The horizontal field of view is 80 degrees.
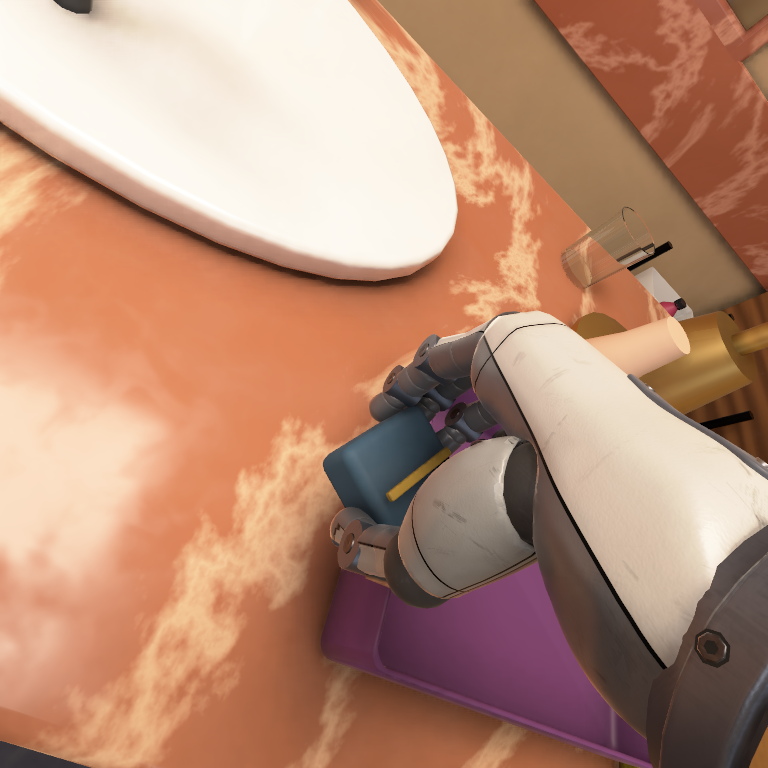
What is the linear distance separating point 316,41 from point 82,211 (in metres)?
0.27

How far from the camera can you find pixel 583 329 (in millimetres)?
545

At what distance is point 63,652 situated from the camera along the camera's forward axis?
198 mm

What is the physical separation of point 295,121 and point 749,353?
49.1 cm

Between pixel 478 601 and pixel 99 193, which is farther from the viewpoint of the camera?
pixel 478 601

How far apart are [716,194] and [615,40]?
0.49m

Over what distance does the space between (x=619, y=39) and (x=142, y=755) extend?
1419 mm

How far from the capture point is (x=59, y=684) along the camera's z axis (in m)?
0.19

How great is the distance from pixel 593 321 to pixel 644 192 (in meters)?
0.98

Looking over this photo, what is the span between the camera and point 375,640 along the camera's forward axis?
8.59 inches

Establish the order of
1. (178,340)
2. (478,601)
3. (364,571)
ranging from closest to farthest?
(364,571), (178,340), (478,601)

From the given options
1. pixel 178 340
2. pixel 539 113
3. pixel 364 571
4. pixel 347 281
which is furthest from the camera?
pixel 539 113

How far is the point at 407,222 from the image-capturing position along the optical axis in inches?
15.37

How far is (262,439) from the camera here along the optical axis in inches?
11.17

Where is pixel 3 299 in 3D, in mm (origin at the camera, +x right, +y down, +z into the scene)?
(-194, -43, 231)

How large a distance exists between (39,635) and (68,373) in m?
0.12

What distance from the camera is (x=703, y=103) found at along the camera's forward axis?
1.07 m

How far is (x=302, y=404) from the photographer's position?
0.31 m

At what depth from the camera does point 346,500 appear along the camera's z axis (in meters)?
0.18

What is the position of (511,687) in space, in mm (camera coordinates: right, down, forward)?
(91, 215, 322)

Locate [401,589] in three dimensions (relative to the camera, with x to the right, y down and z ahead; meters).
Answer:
(0.005, 0.055, 0.121)

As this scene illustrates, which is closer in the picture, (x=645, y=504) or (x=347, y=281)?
(x=645, y=504)

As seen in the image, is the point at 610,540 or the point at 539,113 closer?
the point at 610,540
